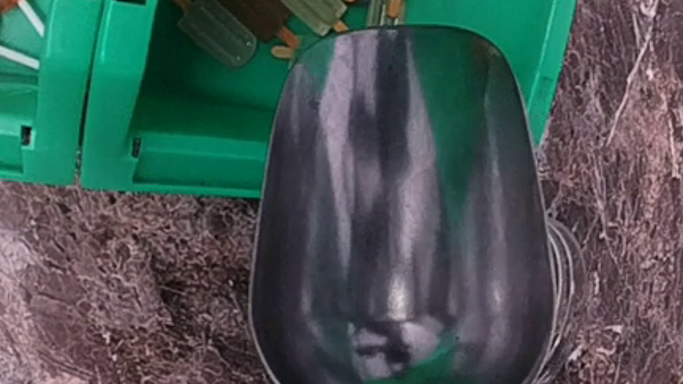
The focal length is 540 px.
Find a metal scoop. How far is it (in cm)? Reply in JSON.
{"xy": [402, 296], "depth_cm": 8.9}
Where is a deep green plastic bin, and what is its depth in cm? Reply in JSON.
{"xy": [5, 122], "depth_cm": 11.2}
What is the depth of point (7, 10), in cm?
13.1
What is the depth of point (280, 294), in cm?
9.3
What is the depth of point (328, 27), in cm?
18.6
